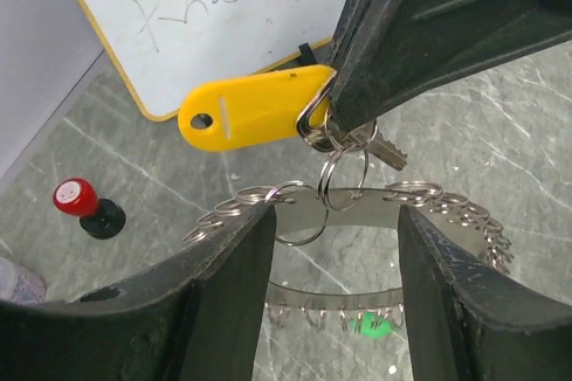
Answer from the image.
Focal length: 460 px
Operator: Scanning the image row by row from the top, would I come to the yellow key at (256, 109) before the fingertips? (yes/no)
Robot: Yes.
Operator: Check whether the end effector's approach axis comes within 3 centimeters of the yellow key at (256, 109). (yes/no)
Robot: No.
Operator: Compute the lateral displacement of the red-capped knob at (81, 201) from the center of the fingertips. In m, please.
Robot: Left by 0.267 meters.
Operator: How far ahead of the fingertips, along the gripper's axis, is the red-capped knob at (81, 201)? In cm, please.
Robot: 16.7 centimeters.
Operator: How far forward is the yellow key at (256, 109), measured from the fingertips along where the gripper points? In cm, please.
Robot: 1.0 centimeters.
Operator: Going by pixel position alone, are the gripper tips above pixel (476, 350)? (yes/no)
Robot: Yes.
